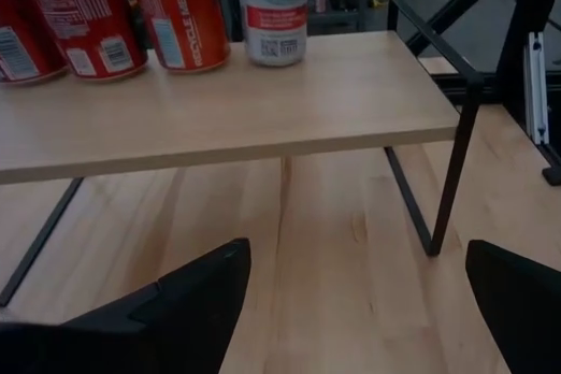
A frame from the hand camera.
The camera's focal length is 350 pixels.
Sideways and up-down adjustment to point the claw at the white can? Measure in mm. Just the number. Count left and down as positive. [55, -97]
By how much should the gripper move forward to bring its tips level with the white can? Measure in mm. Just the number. 224
